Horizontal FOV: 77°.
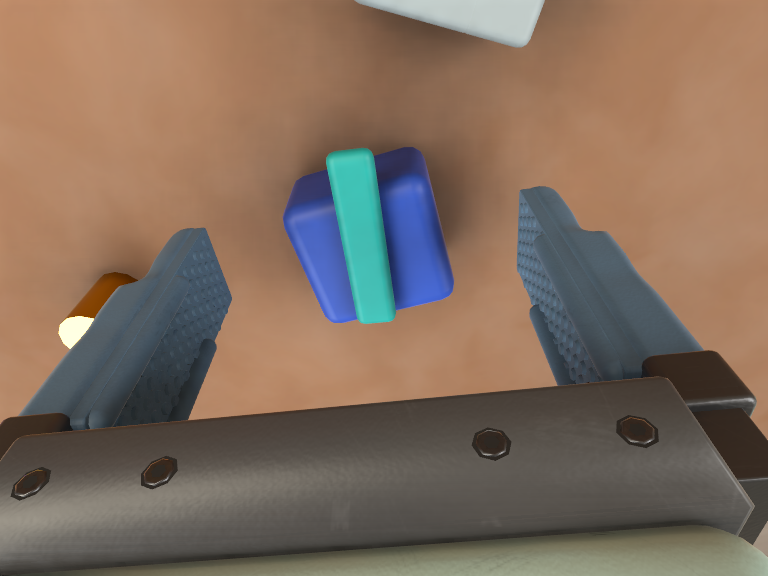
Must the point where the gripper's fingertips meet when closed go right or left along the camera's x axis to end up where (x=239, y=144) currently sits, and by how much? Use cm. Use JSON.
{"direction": "left", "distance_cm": 4.6}

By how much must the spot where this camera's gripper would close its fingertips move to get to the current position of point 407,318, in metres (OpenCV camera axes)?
(0.017, 0.027, 0.068)

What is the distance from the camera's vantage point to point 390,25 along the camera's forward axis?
153 millimetres

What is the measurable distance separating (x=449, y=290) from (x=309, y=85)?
8.5 centimetres

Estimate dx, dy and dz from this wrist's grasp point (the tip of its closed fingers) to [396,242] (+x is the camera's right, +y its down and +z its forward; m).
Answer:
(0.010, -0.002, 0.005)

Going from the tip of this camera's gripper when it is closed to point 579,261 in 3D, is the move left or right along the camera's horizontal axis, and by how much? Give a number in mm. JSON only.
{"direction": "right", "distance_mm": 49}

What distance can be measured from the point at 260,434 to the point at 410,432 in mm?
21

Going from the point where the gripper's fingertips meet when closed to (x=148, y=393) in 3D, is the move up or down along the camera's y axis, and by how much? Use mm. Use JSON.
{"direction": "down", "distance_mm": 36}

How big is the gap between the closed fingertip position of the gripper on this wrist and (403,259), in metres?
0.015

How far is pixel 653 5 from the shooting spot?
0.493 feet

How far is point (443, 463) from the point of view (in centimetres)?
5.9

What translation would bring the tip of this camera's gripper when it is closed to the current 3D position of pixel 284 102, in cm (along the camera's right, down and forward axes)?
(-2.8, -5.1, 1.3)

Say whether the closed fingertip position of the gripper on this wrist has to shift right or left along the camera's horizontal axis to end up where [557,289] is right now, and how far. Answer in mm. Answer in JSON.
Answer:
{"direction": "right", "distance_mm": 43}

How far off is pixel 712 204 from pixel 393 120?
0.426 ft

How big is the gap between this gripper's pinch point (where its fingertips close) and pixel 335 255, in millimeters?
13

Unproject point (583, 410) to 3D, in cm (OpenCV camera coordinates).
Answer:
(2.6, 1.6, 6.3)

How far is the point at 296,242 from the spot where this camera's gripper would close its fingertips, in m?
0.024

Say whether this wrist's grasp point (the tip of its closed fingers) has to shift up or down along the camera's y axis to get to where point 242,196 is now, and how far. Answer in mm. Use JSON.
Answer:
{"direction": "up", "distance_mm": 22}

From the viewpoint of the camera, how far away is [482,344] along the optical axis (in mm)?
230

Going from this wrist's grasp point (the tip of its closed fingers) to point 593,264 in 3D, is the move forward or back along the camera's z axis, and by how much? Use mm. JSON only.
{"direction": "back", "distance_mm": 48}
